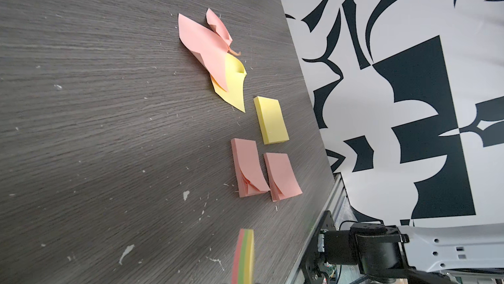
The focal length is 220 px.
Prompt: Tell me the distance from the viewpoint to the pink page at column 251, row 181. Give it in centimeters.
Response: 30cm

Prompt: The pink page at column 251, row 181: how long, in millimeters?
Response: 75mm

